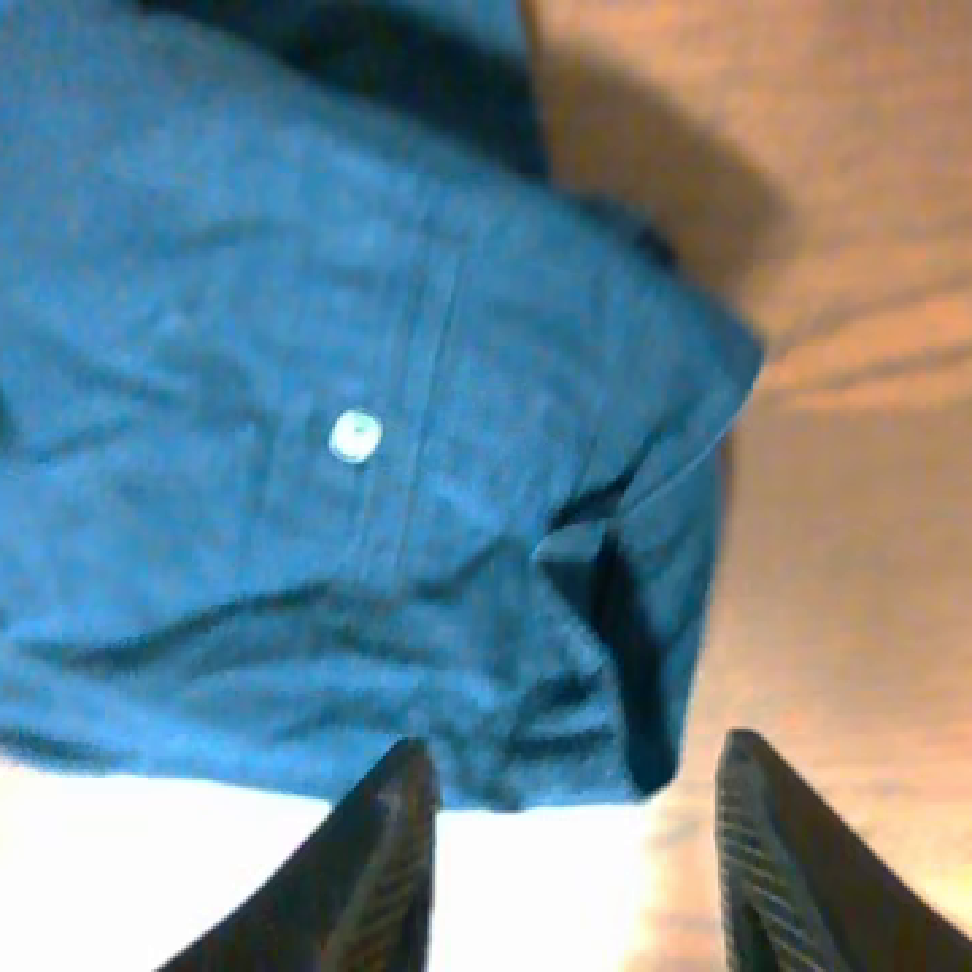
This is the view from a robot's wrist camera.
- If a printed copy of the photo were rotated by 180 degrees twice, where would the fabric seen at column 338, row 379 be, right or left?
- Left.
- Which side, left or right, should the arm veer to deliberately nudge the fabric seen at column 338, row 379?
- Left.
